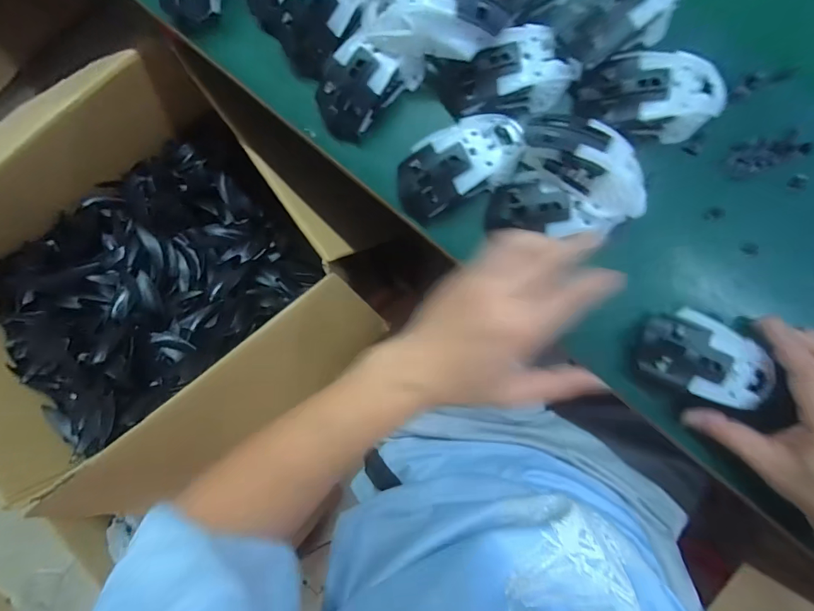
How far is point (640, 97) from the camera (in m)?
0.312
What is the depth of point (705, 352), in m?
0.308
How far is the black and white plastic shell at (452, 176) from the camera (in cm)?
34.6
